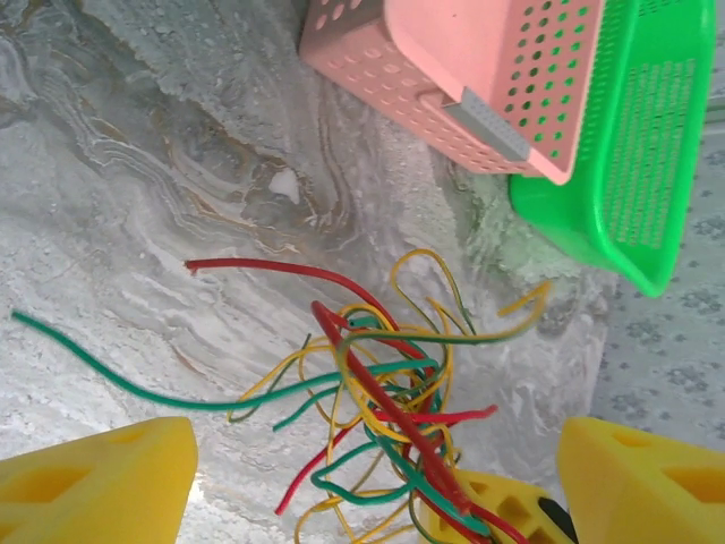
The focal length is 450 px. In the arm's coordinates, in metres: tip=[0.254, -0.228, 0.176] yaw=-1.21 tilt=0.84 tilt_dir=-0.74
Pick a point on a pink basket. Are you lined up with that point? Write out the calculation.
Pink basket: at (484, 78)
Where the gripper would land, going straight down: (129, 322)
Error right in the picture ≈ 0.285 m
Error up in the picture ≈ 0.171 m
Picture right, in the arm's axes = (cos(yaw), sin(yaw)) = (cos(-1.21), sin(-1.21)) = (0.353, -0.936)
Picture up, in the arm's axes = (-sin(yaw), cos(yaw)) = (0.936, 0.353)
Move = error right · picture right + error up · picture up = 0.285 · (0.353, -0.936) + 0.171 · (0.936, 0.353) = (0.261, -0.206) m
New position = tip + move = (0.254, -0.228) + (0.261, -0.206) = (0.515, -0.434) m
Length of the move = √(0.261² + (-0.206)²) = 0.333 m
Lined up (within 0.02 m)? 0.333 ≥ 0.02, so no
